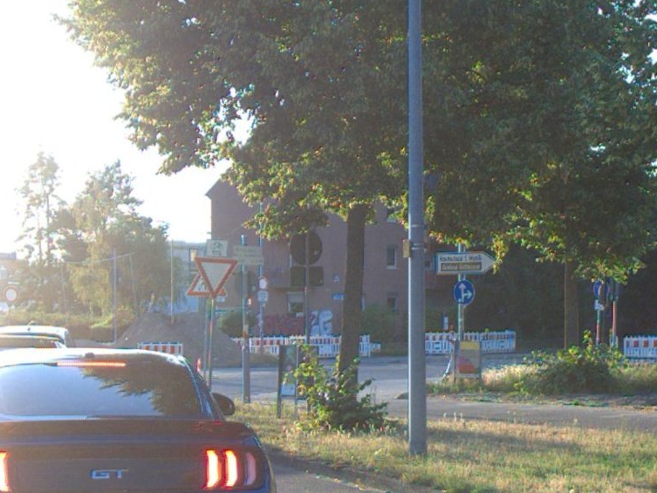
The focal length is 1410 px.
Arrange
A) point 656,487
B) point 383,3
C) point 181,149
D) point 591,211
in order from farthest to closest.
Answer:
point 591,211 > point 181,149 > point 383,3 > point 656,487

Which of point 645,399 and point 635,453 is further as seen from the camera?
point 645,399

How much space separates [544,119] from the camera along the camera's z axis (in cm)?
1864

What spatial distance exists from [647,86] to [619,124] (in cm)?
85

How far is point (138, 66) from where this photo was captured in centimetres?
1944

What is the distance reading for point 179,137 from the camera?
2198 cm

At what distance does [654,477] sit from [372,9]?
812 cm

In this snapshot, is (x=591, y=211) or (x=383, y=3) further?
(x=591, y=211)

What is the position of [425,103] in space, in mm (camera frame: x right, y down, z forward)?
(1226, -1718, 17848)

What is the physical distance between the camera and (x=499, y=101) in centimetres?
1879

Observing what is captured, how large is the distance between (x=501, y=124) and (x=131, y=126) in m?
6.27

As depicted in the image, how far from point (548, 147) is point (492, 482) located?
704 cm

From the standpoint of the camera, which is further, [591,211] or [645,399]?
[591,211]

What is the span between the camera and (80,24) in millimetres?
19035

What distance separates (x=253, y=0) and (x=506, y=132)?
11.6 ft

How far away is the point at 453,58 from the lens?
781 inches

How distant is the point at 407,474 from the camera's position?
13.4m

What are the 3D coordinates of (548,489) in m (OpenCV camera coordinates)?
(1.87, 1.97, 11.87)

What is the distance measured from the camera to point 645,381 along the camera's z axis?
31.3 m

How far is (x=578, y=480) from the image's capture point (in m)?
12.2

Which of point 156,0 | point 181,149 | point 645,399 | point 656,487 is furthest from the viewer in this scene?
point 645,399

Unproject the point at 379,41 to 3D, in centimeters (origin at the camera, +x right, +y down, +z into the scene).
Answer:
(73, -278, 2026)

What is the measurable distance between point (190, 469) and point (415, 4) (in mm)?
10259
